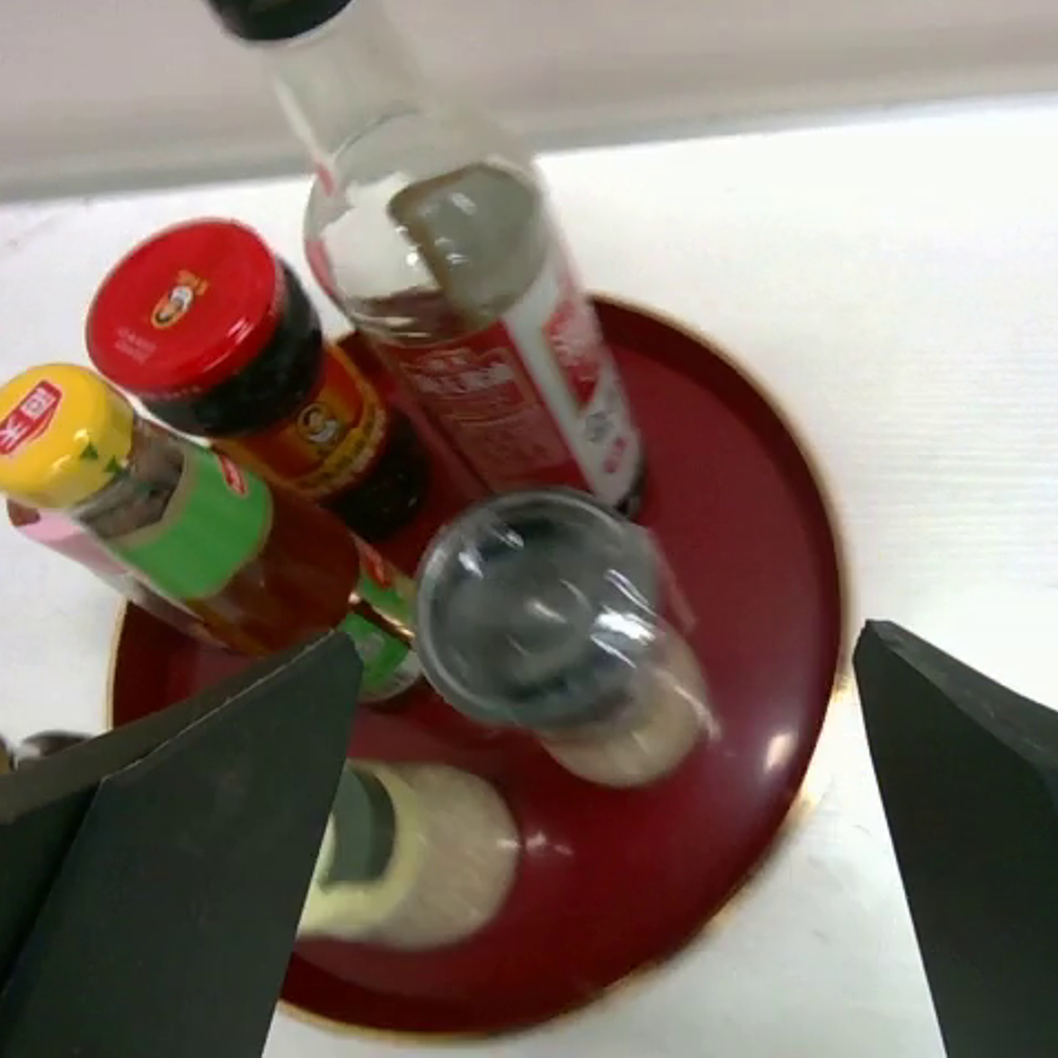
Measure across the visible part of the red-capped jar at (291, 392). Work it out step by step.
Real size ≈ 14.2 cm
Edges: (123, 259), (422, 496)
Size in the image = √((422 - 123)² + (496 - 259)²) = 382 px
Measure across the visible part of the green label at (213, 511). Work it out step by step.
Real size ≈ 3.7 cm
Edges: (158, 585), (243, 471)
Size in the image = √((243 - 158)² + (585 - 471)²) = 142 px
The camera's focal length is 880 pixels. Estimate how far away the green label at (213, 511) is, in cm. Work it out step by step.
Depth = focal length × real size / size in the image = 880 × 3.7 / 142 = 22.9 cm
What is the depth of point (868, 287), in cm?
39.2
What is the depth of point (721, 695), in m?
0.33
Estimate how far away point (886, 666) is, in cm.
13.2
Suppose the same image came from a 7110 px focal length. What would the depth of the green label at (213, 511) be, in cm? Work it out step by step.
Depth = focal length × real size / size in the image = 7110 × 3.7 / 142 = 185.3 cm
